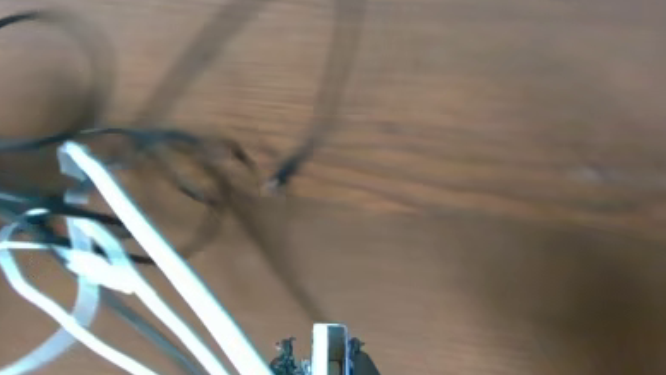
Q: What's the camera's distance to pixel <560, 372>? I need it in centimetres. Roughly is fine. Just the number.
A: 33
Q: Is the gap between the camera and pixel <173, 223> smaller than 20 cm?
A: no
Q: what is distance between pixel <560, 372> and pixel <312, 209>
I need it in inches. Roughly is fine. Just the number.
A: 8
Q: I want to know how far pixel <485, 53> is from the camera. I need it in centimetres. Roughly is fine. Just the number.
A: 46
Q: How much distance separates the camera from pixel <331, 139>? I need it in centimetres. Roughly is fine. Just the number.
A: 44
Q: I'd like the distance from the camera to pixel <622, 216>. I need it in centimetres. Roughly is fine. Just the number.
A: 38
